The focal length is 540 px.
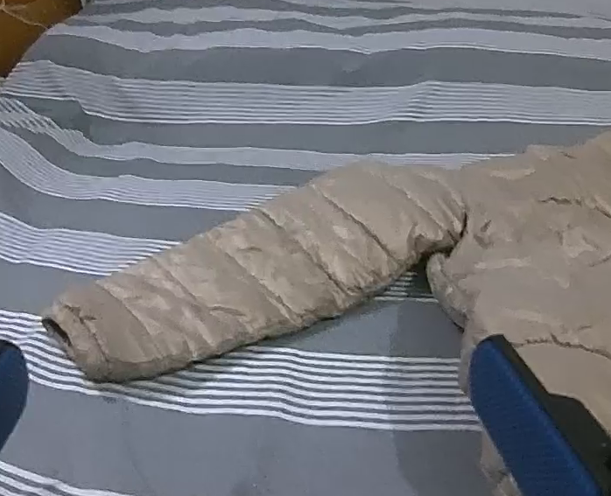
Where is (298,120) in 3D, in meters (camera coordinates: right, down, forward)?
(-0.010, -0.235, 0.979)

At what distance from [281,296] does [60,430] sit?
0.20 metres

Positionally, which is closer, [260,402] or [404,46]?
[260,402]

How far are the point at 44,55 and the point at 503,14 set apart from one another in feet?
3.66

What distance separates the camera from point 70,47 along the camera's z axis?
1031mm

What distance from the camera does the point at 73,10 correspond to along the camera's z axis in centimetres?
147.2

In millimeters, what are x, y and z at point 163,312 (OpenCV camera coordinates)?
(-116, 55, 433)

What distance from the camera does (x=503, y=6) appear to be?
1.47 metres

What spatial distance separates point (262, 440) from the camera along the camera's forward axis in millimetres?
344

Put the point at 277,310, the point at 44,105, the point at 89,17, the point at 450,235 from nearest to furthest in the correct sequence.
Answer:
the point at 277,310 < the point at 450,235 < the point at 44,105 < the point at 89,17

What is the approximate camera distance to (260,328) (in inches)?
17.10

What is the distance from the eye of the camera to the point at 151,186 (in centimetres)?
75.0

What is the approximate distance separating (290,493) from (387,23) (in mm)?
1074

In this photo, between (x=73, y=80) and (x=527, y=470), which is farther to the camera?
(x=73, y=80)

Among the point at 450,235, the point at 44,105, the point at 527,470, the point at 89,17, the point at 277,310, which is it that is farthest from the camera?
the point at 89,17

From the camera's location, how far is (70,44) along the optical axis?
3.388 ft

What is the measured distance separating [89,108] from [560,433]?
1073mm

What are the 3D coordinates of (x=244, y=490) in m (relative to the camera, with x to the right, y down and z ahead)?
(-0.033, 0.149, 0.305)

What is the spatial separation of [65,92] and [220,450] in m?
0.90

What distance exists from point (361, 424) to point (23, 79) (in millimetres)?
1003

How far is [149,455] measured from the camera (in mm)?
325

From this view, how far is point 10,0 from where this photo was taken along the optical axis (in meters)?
1.18

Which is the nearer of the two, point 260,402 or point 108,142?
point 260,402
